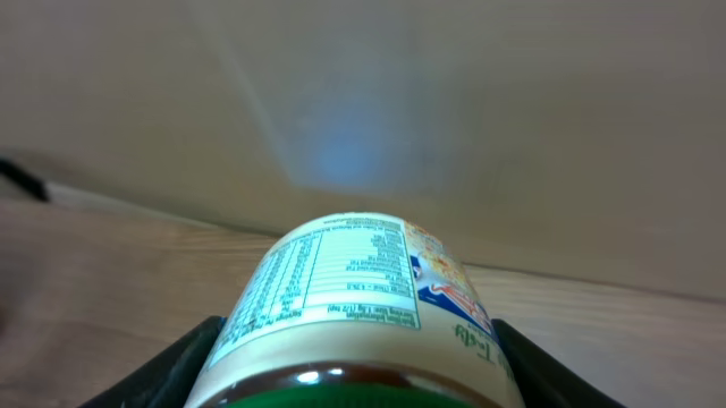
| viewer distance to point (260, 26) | 9.6 in |
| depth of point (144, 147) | 16.9 in |
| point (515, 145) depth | 10.3 in |
